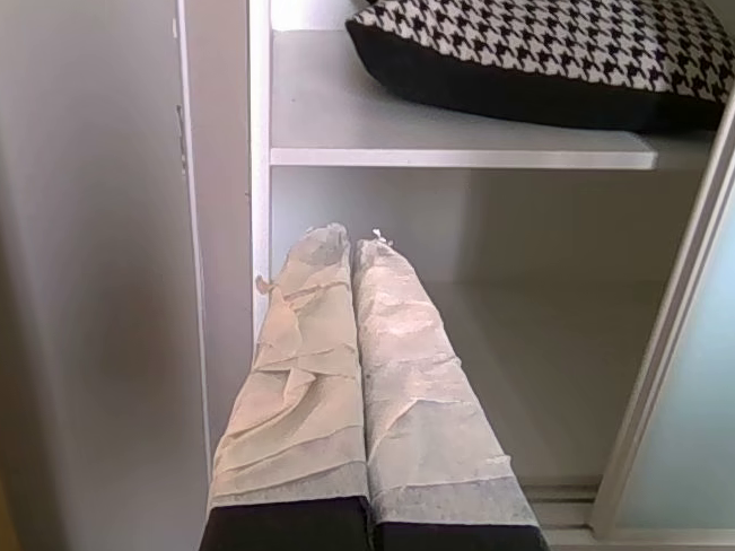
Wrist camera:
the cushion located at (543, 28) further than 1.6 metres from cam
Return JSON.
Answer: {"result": false}
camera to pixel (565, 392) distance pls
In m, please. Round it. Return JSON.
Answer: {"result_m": 1.12}
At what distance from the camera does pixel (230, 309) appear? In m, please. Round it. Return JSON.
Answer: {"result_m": 0.66}
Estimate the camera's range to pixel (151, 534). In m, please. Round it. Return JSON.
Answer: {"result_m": 0.80}
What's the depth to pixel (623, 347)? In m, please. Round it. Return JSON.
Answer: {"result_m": 1.22}
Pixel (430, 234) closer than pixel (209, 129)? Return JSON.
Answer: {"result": false}
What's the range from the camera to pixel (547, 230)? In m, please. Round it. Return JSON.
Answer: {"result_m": 1.30}
